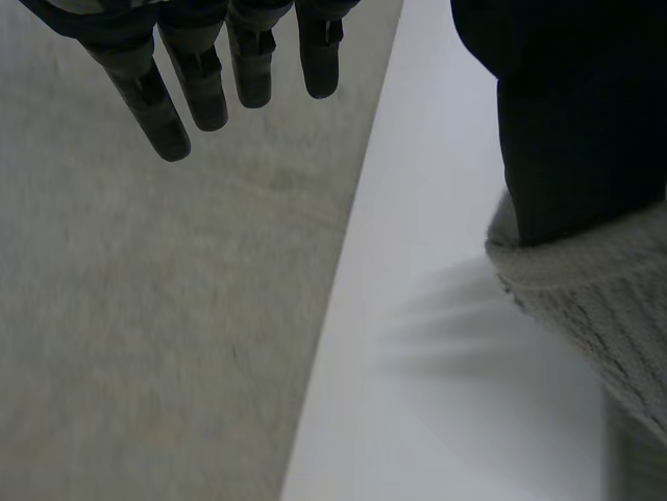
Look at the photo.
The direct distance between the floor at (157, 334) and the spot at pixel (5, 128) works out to 0.285 m.
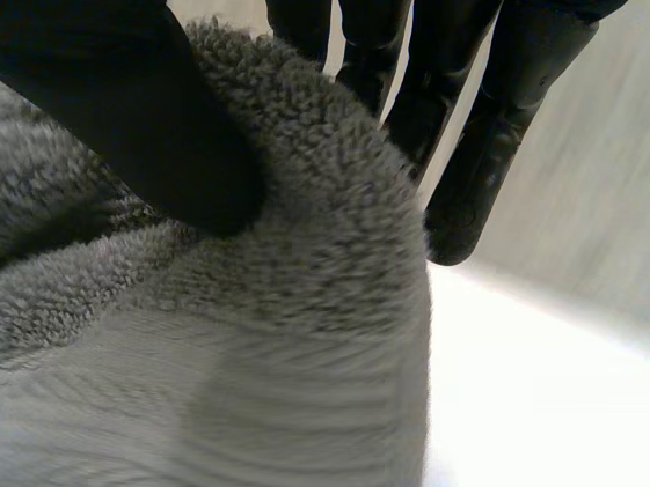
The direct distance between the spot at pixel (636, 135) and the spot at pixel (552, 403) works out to 0.322 m.
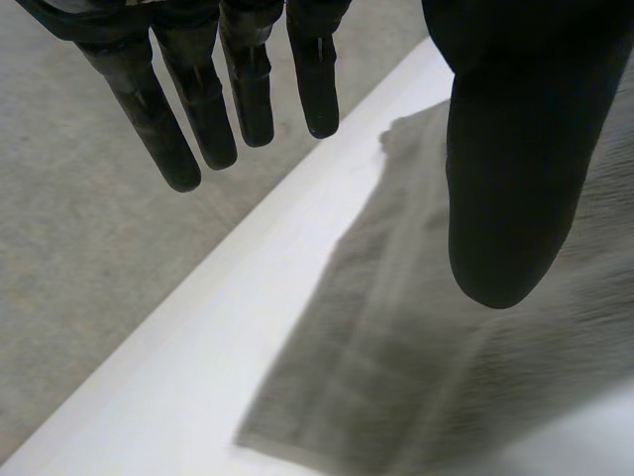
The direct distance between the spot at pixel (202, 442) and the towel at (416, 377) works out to 0.183 m.
